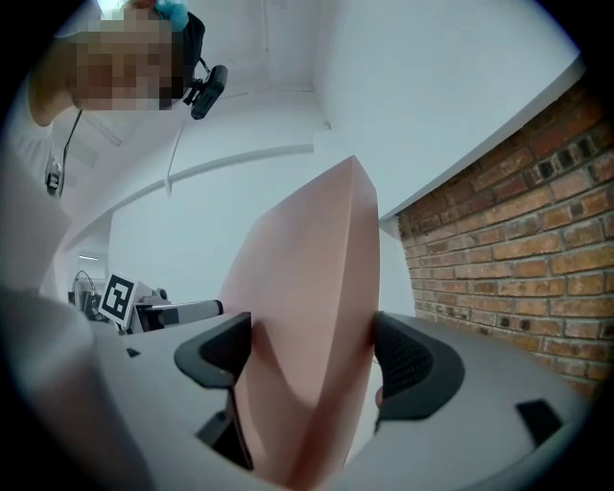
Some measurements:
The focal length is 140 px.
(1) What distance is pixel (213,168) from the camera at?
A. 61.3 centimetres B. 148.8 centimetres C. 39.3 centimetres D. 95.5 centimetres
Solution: D
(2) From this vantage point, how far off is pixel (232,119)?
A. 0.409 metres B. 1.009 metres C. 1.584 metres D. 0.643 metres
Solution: B
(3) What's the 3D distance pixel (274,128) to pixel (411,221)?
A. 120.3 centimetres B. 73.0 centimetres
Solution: A
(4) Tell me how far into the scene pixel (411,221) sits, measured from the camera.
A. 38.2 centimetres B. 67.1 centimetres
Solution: B
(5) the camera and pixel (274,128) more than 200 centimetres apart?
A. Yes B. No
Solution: B
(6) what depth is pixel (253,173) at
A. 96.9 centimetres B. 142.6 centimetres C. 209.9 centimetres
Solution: A
